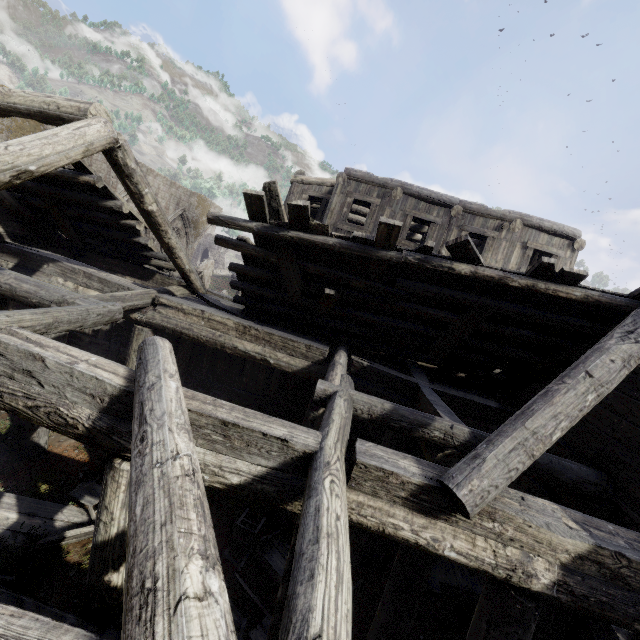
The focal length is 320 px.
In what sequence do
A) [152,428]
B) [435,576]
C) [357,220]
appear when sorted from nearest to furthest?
1. [152,428]
2. [435,576]
3. [357,220]

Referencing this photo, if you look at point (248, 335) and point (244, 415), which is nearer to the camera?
point (244, 415)

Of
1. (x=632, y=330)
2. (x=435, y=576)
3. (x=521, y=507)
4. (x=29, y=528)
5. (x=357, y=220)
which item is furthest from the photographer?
(x=357, y=220)

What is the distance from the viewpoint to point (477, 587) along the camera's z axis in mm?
6051

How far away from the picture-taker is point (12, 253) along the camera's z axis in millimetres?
7992

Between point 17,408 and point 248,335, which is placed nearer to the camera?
point 17,408

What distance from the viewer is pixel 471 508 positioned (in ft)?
10.4

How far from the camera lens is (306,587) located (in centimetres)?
191

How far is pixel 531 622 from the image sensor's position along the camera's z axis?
3.48m

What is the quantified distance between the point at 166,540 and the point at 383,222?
4802 millimetres

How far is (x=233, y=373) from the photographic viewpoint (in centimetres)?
1064

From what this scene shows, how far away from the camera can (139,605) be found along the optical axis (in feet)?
4.46

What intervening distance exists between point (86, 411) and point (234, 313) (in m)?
4.81

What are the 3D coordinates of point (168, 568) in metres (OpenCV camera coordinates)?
(-0.69, 1.14, 1.47)

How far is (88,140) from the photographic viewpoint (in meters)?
4.66

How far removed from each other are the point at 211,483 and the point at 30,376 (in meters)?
2.43

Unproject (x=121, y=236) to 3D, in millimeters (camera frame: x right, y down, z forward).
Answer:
(-5399, -2271, 8703)

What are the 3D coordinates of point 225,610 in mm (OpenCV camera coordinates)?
(-416, 1277, 1407)

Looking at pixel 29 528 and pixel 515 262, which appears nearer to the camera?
pixel 29 528

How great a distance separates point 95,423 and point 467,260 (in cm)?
579

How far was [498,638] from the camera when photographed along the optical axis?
140 inches

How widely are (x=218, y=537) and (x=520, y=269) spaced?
1270 centimetres

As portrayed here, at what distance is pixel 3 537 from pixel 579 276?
448 inches
